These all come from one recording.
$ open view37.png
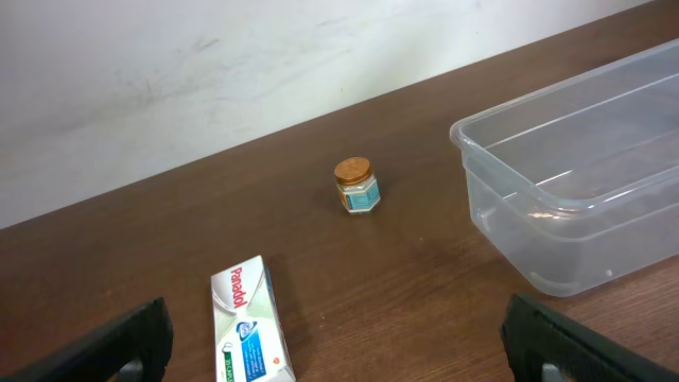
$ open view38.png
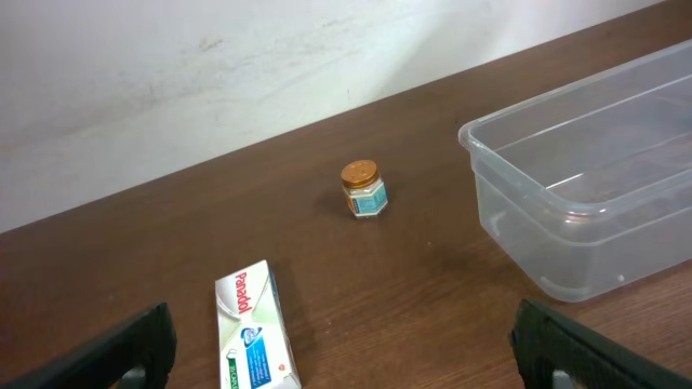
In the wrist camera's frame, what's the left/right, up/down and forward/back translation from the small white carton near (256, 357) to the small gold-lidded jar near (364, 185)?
8.2 centimetres right, then 12.5 centimetres up, then 11.2 centimetres forward.
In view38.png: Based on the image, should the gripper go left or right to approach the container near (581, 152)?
Right.
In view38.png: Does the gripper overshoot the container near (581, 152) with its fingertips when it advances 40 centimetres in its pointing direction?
Yes.
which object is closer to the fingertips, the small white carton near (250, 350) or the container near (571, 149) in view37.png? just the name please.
The small white carton.
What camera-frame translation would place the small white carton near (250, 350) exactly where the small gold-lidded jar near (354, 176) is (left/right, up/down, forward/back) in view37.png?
8.0 centimetres right, then 13.1 centimetres up, then 11.2 centimetres forward.
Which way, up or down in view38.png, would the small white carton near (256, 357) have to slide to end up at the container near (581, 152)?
Up.
